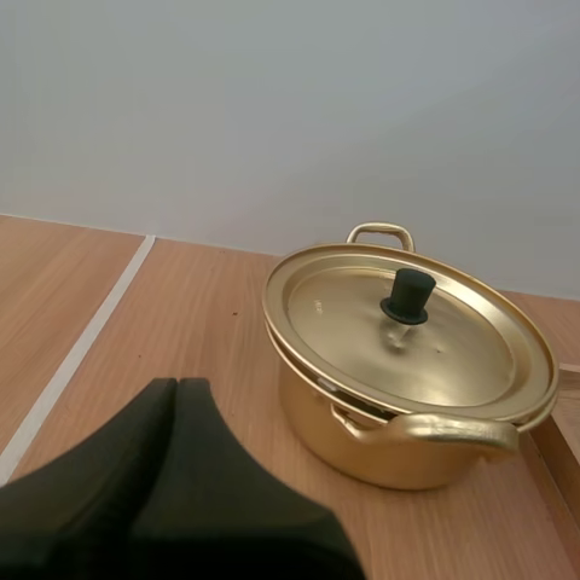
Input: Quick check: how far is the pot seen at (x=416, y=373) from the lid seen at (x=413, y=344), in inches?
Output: 0.9
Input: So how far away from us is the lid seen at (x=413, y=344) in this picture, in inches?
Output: 10.1
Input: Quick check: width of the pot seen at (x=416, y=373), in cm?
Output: 16.2
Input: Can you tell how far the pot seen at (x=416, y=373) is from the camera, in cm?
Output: 24.0
